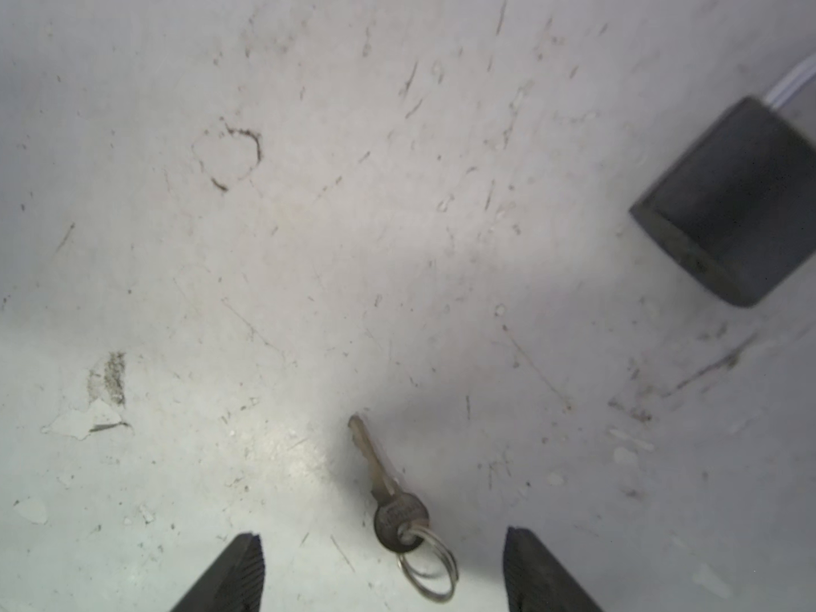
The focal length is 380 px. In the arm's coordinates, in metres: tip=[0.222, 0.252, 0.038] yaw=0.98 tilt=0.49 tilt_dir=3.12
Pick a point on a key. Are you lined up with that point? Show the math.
Key: at (399, 509)
Going straight down, the gripper lands at: (393, 510)
Error right in the picture ≈ 0.002 m
Error up in the picture ≈ 0.000 m
Picture right, in the arm's axes = (cos(yaw), sin(yaw)) = (cos(0.98), sin(0.98)) = (0.557, 0.830)
Picture up, in the arm's axes = (-sin(yaw), cos(yaw)) = (-0.830, 0.557)
Move = error right · picture right + error up · picture up = 0.002 · (0.557, 0.830) + 0.000 · (-0.830, 0.557) = (0.001, 0.002) m
Target = tip + move = (0.222, 0.252) + (0.001, 0.002) = (0.223, 0.254) m
Distance to move = √(0.001² + 0.002²) = 0.002 m
Lined up (within 0.02 m)? 0.002 < 0.02, so yes
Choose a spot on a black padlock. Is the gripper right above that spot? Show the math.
Black padlock: at (752, 198)
Going straight down, the gripper lands at: (393, 510)
Error right in the picture ≈ 0.079 m
Error up in the picture ≈ 0.077 m
Picture right, in the arm's axes = (cos(yaw), sin(yaw)) = (cos(0.98), sin(0.98)) = (0.557, 0.830)
Picture up, in the arm's axes = (-sin(yaw), cos(yaw)) = (-0.830, 0.557)
Move = error right · picture right + error up · picture up = 0.079 · (0.557, 0.830) + 0.077 · (-0.830, 0.557) = (-0.020, 0.108) m
Target = tip + move = (0.222, 0.252) + (-0.020, 0.108) = (0.202, 0.360) m
Distance to move = √((-0.020)² + 0.108²) = 0.110 m
Lined up (within 0.02 m)? 0.110 ≥ 0.02, so no
